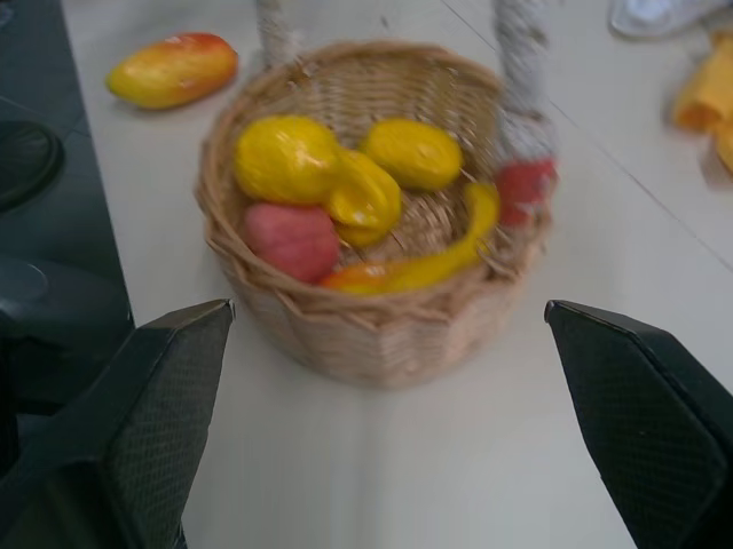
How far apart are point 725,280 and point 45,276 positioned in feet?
1.956

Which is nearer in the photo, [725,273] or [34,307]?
[725,273]

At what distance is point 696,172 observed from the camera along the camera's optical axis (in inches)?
14.37

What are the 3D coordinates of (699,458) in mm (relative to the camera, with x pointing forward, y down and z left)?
(58, 24, -44)

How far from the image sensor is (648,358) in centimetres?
6.8

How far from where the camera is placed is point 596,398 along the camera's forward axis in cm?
8.2

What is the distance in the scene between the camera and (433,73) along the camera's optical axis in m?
0.293

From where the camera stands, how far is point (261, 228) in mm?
260

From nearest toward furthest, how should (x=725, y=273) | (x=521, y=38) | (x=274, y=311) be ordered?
(x=521, y=38) → (x=274, y=311) → (x=725, y=273)

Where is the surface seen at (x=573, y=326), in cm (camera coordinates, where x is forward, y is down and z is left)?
(8.9, 1.1, -4.3)

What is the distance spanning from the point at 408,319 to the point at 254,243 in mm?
111

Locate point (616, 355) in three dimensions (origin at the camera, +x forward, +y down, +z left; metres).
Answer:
(0.075, 0.014, -0.043)

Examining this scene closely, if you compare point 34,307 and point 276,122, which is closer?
point 276,122

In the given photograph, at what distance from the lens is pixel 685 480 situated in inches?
2.36

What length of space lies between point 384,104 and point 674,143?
26.1 centimetres

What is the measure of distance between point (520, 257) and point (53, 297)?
1.512 feet

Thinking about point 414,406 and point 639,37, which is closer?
point 414,406

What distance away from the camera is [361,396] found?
0.874 ft

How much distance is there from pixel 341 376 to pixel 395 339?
7.3 centimetres

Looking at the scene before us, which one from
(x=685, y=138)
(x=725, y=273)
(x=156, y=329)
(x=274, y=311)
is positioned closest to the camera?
(x=156, y=329)

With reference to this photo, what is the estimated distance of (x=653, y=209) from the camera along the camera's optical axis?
0.344m

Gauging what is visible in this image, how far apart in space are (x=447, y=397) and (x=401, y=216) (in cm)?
12.8

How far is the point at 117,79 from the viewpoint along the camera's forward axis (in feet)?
1.227
